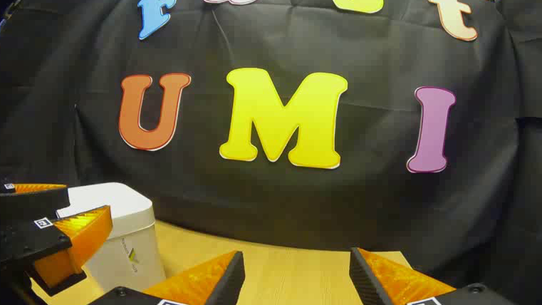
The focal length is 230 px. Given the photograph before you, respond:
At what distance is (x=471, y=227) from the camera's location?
0.57m

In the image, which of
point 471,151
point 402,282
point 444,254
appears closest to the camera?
point 402,282

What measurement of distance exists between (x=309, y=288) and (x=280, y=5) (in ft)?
3.45

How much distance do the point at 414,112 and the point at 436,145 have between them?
0.14 m

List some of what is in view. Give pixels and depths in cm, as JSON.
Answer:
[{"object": "bin", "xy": [122, 231], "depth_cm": 33.7}]

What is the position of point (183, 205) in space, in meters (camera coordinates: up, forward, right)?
(-0.221, 0.784, -0.331)

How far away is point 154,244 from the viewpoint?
0.41m

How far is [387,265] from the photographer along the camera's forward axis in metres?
0.11

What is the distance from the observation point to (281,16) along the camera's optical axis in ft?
2.18

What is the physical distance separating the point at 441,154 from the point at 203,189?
2.671 feet

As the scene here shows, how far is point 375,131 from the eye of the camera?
24.53 inches

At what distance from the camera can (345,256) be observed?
698mm

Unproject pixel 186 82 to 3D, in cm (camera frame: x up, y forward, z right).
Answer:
(27.7, 73.1, -30.2)

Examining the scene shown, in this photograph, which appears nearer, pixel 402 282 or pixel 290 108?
pixel 402 282

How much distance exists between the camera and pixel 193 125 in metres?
0.73

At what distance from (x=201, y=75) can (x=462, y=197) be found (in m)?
1.04

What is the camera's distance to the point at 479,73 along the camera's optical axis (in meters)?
0.51

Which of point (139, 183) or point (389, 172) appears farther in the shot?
point (139, 183)
